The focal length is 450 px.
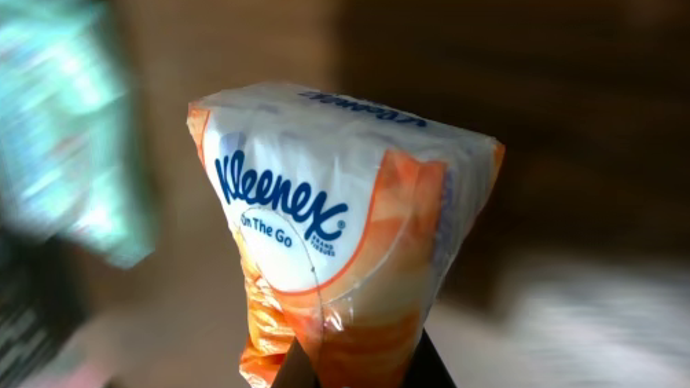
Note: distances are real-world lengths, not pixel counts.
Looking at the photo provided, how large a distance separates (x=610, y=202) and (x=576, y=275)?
18 mm

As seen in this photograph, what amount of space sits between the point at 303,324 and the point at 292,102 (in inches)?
1.50

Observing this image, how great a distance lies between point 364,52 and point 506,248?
0.053 meters

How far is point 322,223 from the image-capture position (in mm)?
66

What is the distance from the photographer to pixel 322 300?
0.067 meters

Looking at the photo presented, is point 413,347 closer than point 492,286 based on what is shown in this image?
Yes

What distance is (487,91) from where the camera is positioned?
0.084 metres

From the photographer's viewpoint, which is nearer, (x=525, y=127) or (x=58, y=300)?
(x=525, y=127)

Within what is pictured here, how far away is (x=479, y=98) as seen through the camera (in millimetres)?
86

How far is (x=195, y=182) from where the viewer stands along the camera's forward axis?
182mm

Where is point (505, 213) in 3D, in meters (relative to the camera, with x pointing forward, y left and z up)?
(0.092, -0.033, -0.004)

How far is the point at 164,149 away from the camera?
19.0 centimetres

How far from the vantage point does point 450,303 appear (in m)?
0.113

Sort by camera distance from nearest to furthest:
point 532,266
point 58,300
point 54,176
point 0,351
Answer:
point 532,266 → point 54,176 → point 0,351 → point 58,300

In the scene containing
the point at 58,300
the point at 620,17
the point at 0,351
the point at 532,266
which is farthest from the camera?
the point at 58,300

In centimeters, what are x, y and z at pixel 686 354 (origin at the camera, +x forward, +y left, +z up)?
(7.9, -6.1, -2.9)

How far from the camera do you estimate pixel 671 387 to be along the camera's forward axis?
0.083 m

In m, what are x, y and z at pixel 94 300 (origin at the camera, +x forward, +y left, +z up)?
(0.428, 0.241, -0.102)

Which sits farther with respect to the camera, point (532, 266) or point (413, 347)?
point (532, 266)

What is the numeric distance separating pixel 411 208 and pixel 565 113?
0.036 m

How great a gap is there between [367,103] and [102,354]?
565mm

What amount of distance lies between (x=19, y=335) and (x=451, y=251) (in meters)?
0.464

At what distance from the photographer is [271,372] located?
0.329 ft
